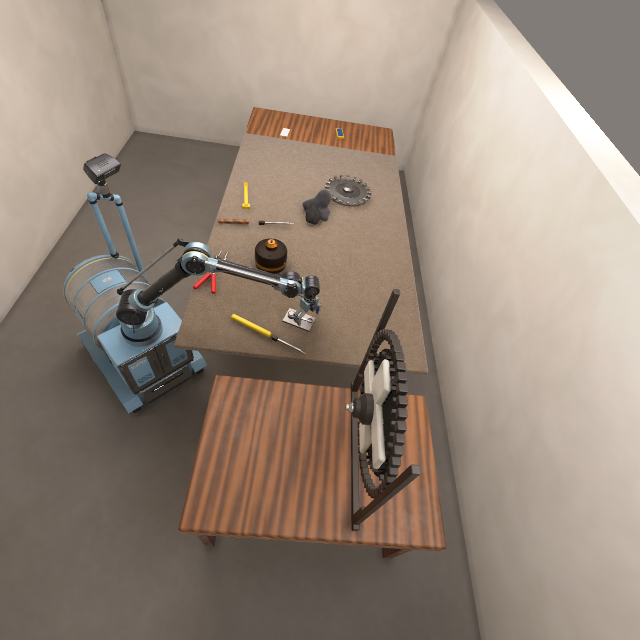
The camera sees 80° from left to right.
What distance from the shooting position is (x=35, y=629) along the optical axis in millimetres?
1736

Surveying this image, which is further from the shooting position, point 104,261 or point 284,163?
point 284,163

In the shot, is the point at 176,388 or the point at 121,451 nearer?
the point at 121,451

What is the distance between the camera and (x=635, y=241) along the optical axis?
4.291 feet

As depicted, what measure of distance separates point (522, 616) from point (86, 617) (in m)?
1.980

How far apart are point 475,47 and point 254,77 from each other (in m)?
2.094

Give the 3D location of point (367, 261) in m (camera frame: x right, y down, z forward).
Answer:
(0.302, -0.372, 2.418)

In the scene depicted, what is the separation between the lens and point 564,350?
1.583m

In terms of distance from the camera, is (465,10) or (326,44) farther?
(326,44)

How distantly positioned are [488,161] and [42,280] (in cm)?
330.8

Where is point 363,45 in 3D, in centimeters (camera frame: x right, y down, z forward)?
(40.7, -256.6, 355.7)

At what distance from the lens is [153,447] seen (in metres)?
2.278

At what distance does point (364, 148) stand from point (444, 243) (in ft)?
3.557

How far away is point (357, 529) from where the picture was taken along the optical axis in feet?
4.803

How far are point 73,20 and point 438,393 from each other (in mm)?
4075

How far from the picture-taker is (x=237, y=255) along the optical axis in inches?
90.51

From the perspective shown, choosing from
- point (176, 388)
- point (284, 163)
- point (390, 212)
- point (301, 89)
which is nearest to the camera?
point (176, 388)

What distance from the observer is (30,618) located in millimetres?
1756

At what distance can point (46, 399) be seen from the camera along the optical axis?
2366mm

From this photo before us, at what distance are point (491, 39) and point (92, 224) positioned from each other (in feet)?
11.220

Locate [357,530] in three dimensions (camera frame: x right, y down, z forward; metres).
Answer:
(0.144, 0.811, 1.466)

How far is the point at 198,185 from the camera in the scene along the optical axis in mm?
3852

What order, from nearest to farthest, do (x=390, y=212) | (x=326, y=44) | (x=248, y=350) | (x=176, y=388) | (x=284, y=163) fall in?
1. (x=248, y=350)
2. (x=176, y=388)
3. (x=390, y=212)
4. (x=284, y=163)
5. (x=326, y=44)
